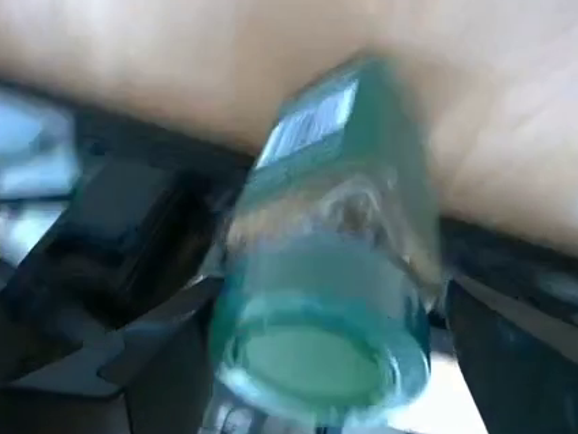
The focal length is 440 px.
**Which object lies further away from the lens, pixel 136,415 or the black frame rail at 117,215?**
the black frame rail at 117,215

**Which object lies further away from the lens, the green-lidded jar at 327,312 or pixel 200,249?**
pixel 200,249

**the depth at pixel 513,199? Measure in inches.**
7 inches

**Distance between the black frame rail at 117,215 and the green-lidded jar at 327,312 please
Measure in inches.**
4 inches

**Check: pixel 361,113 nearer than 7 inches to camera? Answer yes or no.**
yes

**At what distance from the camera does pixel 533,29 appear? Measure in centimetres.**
13 centimetres

